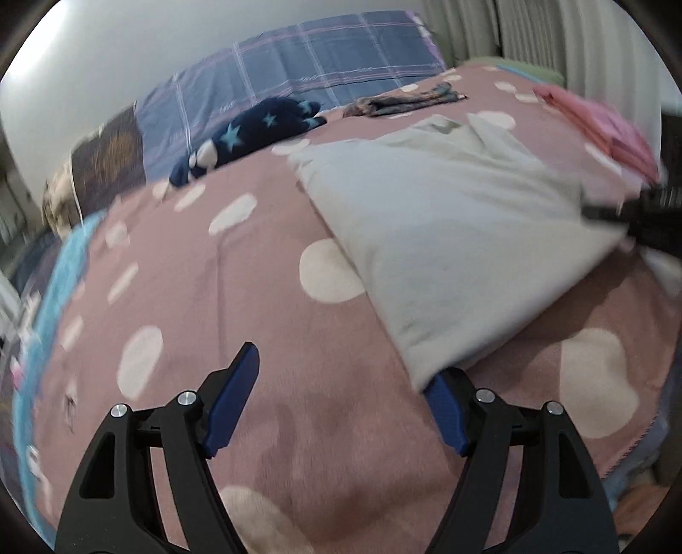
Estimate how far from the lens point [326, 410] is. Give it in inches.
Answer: 4.6 in
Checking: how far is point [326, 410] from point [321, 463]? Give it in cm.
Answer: 2.8 cm
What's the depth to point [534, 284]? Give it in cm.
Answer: 10.2 cm
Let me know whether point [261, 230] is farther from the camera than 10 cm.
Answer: Yes
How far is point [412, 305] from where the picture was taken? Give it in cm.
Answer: 11.5 cm
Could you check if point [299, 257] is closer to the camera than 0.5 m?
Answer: Yes
